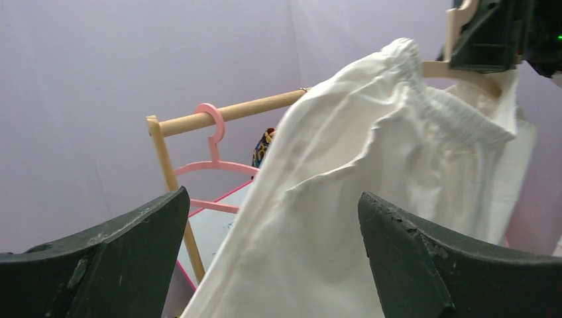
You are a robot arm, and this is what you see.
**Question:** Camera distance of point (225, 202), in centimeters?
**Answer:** Around 95.5 cm.

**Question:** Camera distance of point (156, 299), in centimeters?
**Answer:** Around 11.1 cm.

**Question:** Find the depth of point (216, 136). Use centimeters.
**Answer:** Around 53.7 cm.

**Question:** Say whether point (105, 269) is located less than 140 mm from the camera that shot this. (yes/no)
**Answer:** Yes.

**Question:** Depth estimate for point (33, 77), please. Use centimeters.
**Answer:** Around 61.5 cm.

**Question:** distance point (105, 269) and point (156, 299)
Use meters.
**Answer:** Around 0.041 m.

